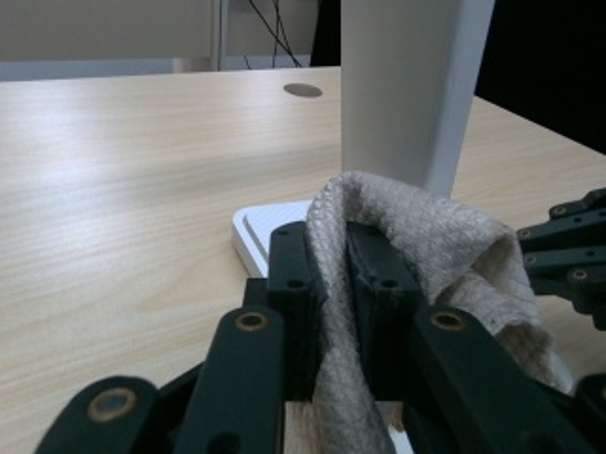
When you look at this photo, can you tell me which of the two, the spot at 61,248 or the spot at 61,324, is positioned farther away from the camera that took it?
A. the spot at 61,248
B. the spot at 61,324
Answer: A
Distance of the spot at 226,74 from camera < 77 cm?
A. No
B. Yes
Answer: B
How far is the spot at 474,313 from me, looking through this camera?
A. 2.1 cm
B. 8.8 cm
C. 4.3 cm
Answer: B
